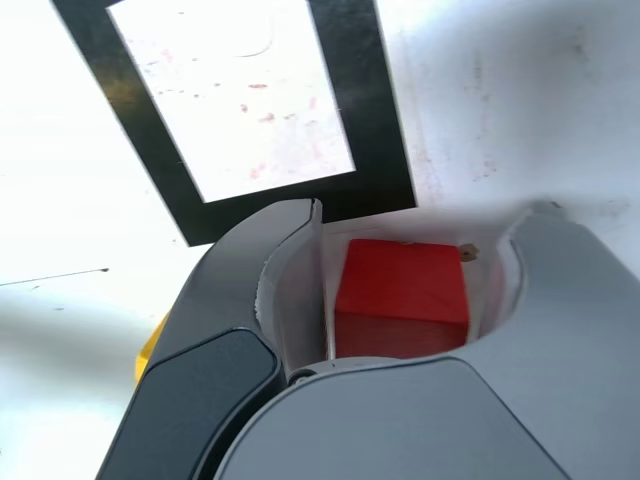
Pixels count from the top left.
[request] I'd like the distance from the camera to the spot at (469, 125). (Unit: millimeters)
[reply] 118
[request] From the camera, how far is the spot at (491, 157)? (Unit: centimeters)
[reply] 12.2
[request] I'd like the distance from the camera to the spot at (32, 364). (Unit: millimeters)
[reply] 253
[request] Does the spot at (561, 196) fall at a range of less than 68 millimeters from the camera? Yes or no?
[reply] No.
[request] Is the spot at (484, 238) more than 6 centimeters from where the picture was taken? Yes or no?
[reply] Yes.
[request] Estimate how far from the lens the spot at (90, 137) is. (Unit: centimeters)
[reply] 14.7
